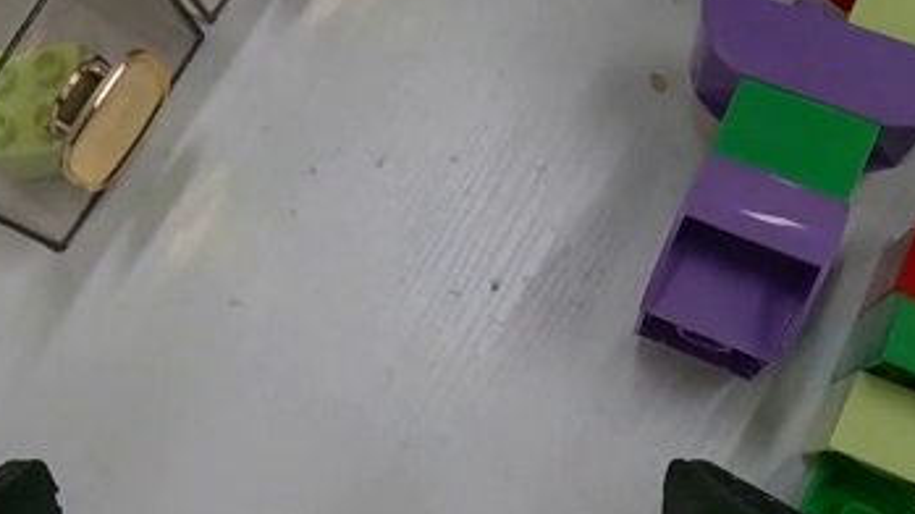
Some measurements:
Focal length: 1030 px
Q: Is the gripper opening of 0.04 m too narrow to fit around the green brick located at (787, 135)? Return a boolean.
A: false
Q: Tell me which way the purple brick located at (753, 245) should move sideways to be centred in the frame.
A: left
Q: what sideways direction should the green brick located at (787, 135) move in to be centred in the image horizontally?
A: left
